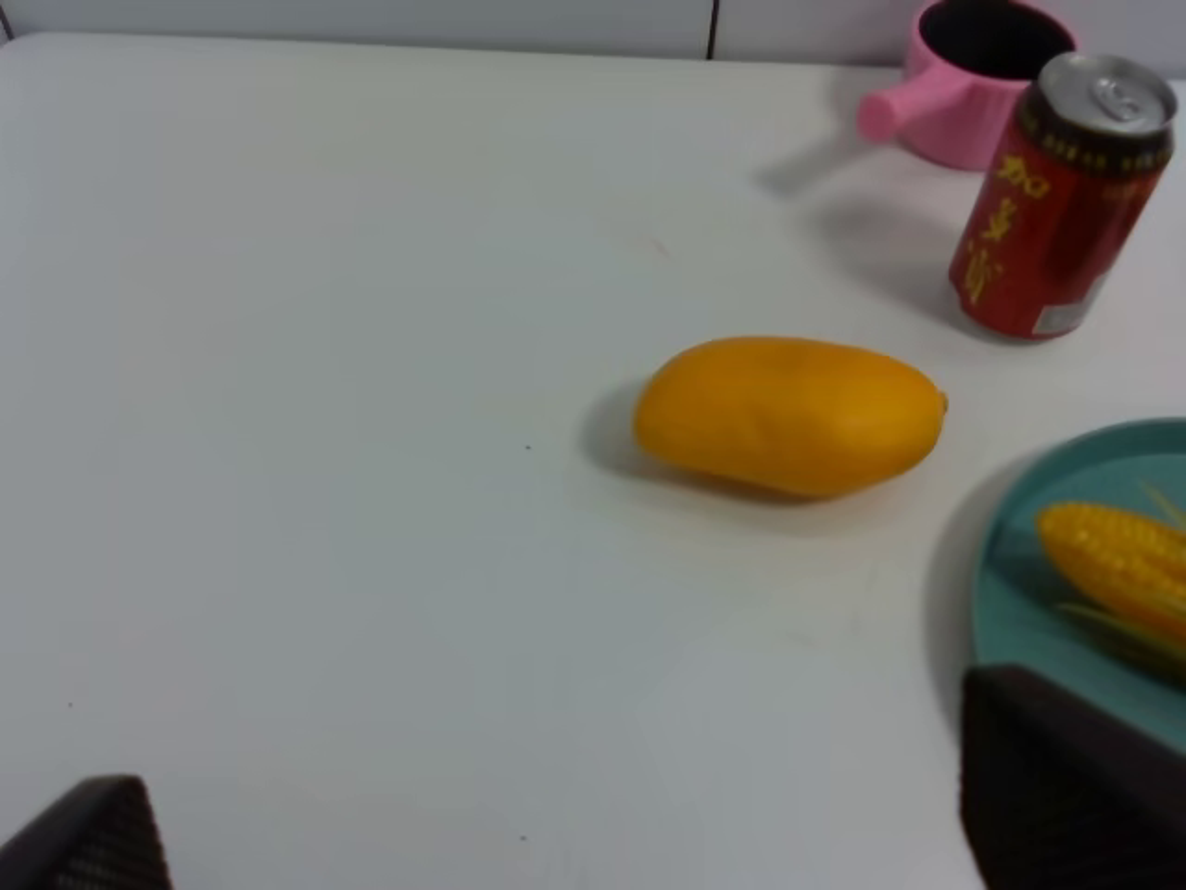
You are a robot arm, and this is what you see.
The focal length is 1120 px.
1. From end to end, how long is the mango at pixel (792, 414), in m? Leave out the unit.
0.120
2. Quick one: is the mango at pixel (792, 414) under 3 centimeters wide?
nope
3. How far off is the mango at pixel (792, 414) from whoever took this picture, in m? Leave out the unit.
0.438
